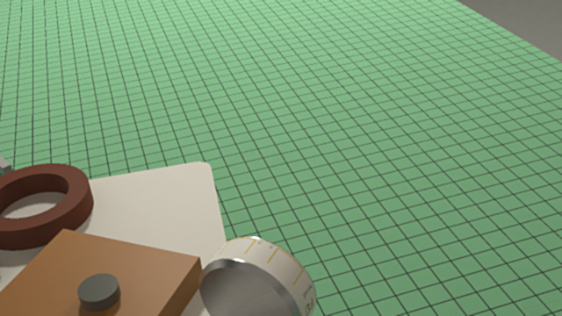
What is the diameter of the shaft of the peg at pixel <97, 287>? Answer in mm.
32 mm
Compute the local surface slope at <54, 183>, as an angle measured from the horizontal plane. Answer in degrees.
90°
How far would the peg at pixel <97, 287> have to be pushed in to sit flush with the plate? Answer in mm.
11 mm
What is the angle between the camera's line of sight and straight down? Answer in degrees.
58°
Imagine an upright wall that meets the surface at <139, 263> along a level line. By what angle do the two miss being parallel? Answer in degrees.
90°
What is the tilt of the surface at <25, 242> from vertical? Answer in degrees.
0°
